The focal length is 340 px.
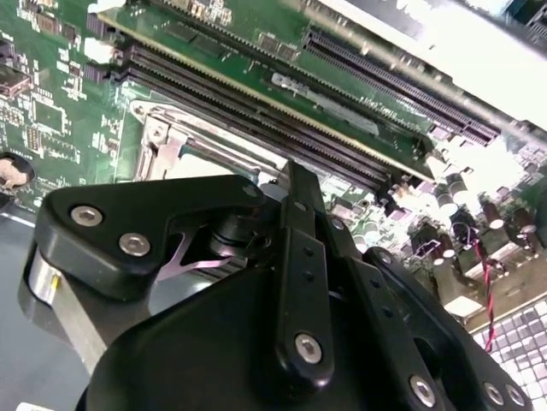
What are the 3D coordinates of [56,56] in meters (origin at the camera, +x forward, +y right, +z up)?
(0.154, -0.099, 0.068)

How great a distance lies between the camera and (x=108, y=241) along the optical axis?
6.9 centimetres

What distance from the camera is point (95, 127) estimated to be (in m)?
0.177

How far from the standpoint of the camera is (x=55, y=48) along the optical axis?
0.499ft

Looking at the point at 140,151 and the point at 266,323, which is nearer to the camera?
the point at 266,323

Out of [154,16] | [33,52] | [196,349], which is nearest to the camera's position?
[196,349]

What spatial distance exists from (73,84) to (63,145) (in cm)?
4.2

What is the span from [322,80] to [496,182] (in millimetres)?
99

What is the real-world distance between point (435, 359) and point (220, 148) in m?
0.127

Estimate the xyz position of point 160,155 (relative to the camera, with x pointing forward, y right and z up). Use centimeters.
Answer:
(17.5, -5.8, 2.5)

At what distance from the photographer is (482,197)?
0.170 meters

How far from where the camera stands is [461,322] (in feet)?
0.629

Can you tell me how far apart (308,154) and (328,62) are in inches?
1.82

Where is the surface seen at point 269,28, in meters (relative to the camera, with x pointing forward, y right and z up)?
(0.134, -0.001, 0.069)

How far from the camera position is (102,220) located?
0.073 meters

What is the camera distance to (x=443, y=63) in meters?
0.068

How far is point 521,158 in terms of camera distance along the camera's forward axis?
0.154 metres

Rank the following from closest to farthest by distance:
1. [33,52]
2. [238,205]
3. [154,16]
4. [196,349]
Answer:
[196,349], [238,205], [154,16], [33,52]

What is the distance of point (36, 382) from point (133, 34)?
0.594ft

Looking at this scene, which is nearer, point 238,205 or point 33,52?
point 238,205

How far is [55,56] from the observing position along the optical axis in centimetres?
15.5

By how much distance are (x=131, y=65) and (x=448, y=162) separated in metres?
0.153
